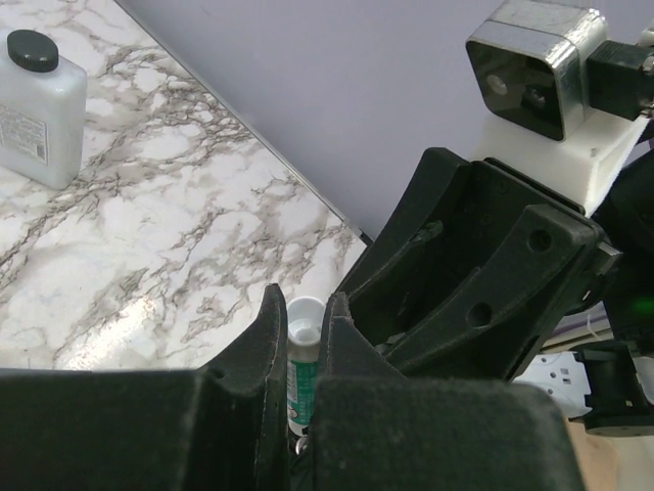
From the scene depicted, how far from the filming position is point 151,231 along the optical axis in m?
0.509

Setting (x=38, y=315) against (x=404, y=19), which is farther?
(x=404, y=19)

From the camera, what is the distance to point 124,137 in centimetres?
54.7

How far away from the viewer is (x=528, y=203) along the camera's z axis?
0.498ft

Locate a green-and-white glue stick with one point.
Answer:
(299, 378)

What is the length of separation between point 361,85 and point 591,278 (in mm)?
515

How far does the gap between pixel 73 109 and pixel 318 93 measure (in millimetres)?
354

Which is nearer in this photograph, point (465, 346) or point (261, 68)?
point (465, 346)

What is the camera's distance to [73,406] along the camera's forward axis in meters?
0.032

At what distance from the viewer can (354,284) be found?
6.92 inches

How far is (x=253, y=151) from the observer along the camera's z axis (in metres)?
0.660

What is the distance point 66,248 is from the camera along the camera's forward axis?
17.68 inches

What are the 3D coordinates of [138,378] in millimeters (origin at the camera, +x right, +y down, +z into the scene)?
(-16, 11, 33)

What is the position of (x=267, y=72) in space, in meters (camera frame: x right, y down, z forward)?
(-0.102, -0.289, 0.647)

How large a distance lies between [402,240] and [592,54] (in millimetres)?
92

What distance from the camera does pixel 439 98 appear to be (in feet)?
1.794

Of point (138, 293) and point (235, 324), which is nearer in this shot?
point (138, 293)

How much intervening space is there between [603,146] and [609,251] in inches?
1.46
